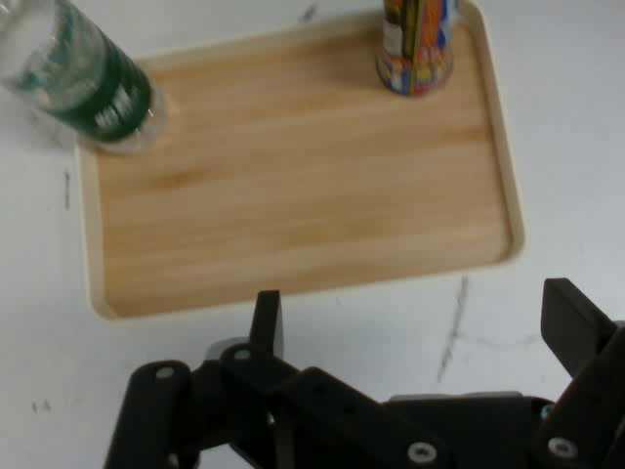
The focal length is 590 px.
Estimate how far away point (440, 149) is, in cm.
41.1
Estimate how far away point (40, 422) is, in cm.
42.0
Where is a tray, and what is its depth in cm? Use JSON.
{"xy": [294, 186], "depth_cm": 42.0}
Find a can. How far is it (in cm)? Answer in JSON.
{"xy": [419, 44], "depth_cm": 35.5}
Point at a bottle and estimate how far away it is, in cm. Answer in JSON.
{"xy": [84, 78], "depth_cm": 33.1}
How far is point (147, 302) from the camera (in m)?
0.424
